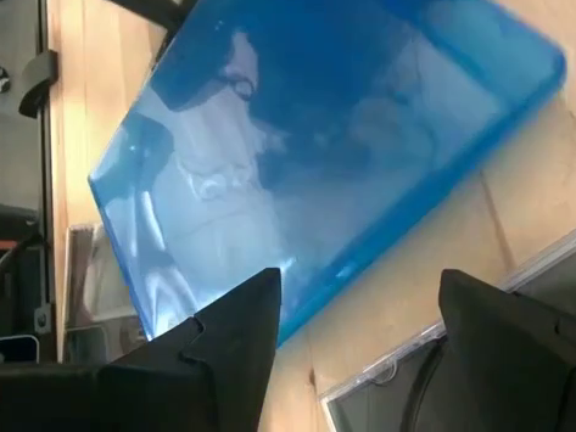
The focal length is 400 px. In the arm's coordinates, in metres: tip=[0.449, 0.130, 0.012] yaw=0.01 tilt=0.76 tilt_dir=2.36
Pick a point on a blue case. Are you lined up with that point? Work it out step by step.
Blue case: at (328, 102)
Spot straight below the gripper: (397, 282)
Gap right in the image ≈ -0.018 m
Gap up in the image ≈ 0.061 m
Image right, in the arm's axes = (cos(yaw), sin(yaw)) = (cos(0.01), sin(0.01)) = (1.000, 0.010)
Image up, in the arm's axes = (-sin(yaw), cos(yaw)) = (-0.010, 1.000)
Move = gap right × image right + gap up × image up = -0.018 × (1.000, 0.010) + 0.061 × (-0.010, 1.000) = (-0.019, 0.061) m
Goal = tip + move = (0.449, 0.130) + (-0.019, 0.061) = (0.430, 0.191) m
Length of the move = √((-0.019)² + 0.061²) = 0.064 m
Lined up (within 0.02 m)? 0.064 ≥ 0.02, so no
